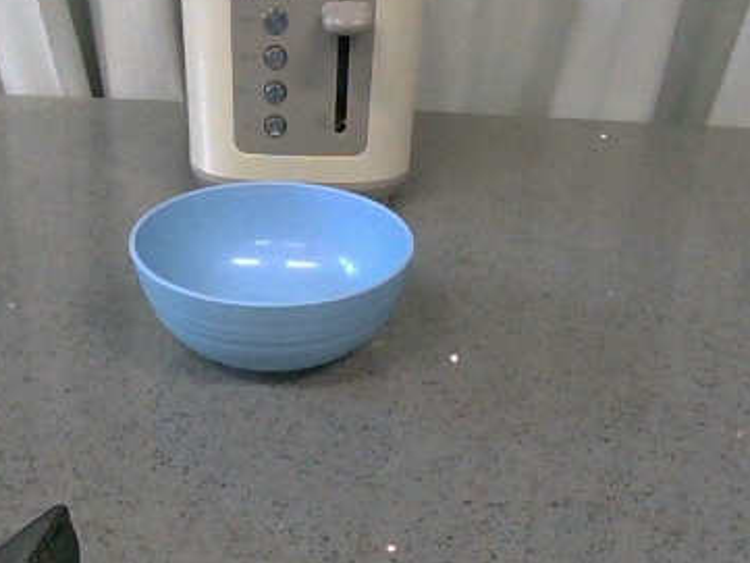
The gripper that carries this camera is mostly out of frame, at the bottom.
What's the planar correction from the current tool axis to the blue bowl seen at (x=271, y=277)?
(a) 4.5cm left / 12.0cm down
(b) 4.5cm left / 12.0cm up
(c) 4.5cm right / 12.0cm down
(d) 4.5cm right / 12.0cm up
a
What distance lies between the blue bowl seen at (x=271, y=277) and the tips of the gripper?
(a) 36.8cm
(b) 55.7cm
a
